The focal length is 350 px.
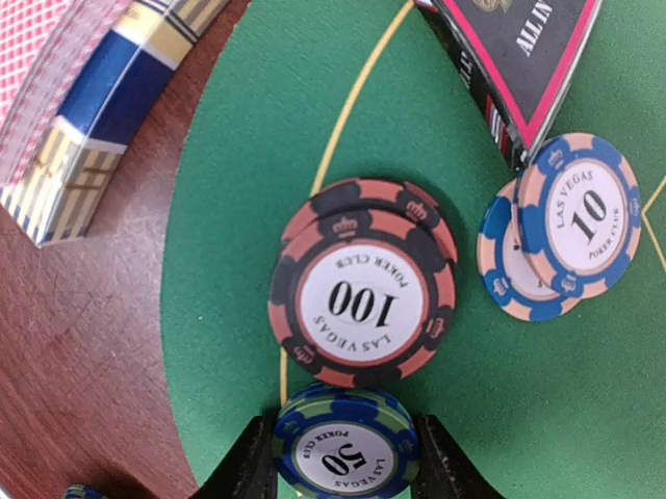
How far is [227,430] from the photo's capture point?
93 mm

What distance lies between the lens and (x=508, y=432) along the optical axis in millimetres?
93

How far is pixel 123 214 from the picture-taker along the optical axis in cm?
8.6

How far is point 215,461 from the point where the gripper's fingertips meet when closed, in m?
0.044

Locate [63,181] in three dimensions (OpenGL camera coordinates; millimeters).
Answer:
(-66, 16, -66)

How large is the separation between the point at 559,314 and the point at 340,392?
0.206ft

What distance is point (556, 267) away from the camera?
0.071 meters

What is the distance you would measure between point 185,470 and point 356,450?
2.66 inches

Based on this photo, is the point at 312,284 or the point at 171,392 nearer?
the point at 312,284

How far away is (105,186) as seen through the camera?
0.084 metres

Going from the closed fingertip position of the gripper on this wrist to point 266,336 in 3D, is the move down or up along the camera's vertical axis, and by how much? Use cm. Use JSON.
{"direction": "up", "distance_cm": 3.1}

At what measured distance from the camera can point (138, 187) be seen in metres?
0.085

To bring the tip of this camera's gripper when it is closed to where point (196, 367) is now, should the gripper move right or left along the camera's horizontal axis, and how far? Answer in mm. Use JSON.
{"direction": "left", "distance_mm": 42}

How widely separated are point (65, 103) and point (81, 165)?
1.6 centimetres

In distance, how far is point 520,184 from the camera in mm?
72

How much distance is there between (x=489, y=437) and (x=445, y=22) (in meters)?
0.117

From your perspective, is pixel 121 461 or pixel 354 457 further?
pixel 121 461

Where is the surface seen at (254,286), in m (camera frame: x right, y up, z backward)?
(-0.021, -0.010, -0.086)

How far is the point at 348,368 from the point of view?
0.075m

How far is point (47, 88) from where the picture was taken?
0.174ft

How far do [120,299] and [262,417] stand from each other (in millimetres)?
54

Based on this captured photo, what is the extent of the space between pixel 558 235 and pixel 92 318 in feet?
0.432

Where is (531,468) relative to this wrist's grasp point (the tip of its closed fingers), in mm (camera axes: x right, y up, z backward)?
(67, -24, -3)

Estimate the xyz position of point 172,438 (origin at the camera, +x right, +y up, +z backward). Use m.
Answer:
(-0.055, -0.064, -0.097)

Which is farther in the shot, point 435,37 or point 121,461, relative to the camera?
point 121,461
